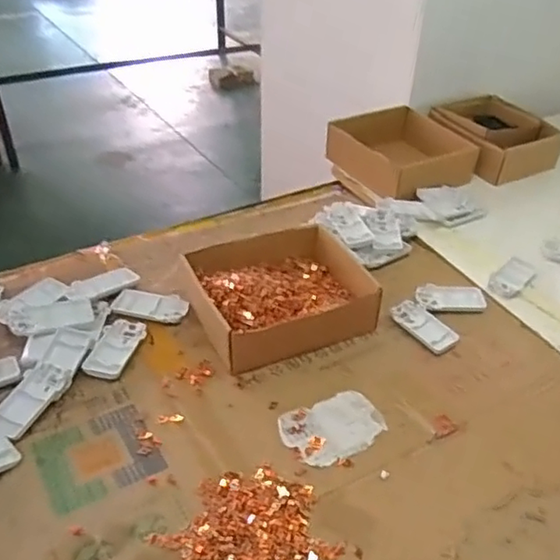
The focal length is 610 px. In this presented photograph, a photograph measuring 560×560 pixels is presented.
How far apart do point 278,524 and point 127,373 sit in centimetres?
26.6

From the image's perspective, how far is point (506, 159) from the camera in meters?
1.063

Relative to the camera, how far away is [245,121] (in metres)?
2.890

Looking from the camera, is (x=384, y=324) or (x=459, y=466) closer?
(x=459, y=466)

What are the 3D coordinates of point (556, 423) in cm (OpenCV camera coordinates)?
(32.1, 16.7, 67.0)

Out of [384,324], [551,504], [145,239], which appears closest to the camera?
[551,504]

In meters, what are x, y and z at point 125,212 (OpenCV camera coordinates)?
(-0.558, -0.233, 2.354)

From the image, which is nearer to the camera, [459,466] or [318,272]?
[459,466]

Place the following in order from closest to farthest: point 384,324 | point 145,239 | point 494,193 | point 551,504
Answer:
point 551,504, point 384,324, point 145,239, point 494,193

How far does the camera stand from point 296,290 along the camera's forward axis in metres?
0.804

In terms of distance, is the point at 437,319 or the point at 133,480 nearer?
the point at 133,480

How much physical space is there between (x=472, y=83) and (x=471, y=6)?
13.9cm

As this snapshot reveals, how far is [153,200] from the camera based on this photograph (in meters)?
2.405

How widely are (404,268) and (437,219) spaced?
13.8 centimetres

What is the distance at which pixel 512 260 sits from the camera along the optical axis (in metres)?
0.895

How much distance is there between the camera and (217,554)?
54.2 cm

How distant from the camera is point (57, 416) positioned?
669mm

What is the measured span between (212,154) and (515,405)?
88.47 inches

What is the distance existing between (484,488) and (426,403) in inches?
4.79

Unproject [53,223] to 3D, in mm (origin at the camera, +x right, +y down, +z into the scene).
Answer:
(-788, -183, 2267)

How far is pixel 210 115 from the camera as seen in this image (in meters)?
2.837

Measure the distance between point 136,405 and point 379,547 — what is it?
1.011ft

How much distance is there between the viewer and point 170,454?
2.073ft
